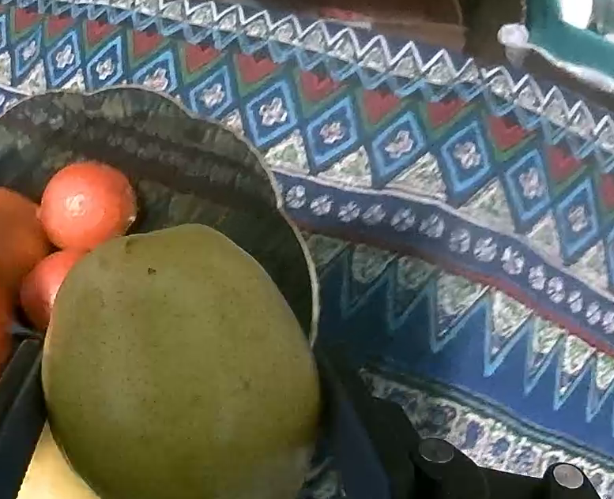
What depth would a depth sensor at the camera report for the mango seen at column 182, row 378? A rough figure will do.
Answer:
roughly 9 centimetres
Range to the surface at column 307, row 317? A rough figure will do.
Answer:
roughly 16 centimetres
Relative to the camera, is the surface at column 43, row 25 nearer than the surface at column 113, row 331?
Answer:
no
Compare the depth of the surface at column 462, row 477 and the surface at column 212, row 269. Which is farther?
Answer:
the surface at column 212, row 269
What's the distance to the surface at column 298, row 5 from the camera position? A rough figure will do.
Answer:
roughly 65 centimetres
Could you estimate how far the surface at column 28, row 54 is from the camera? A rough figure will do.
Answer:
roughly 27 centimetres
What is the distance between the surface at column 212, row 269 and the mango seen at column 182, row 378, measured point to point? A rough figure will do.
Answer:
roughly 2 centimetres
